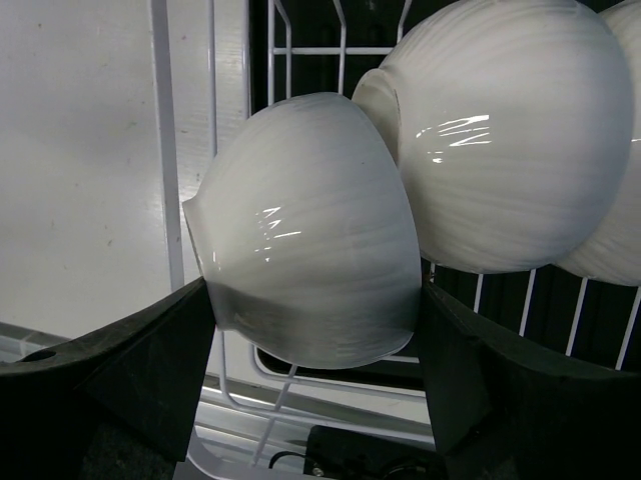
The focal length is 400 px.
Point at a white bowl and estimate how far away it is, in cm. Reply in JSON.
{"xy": [310, 230], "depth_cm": 12.2}
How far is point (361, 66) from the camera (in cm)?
22.4
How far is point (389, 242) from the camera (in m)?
0.124
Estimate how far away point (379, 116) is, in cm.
14.2
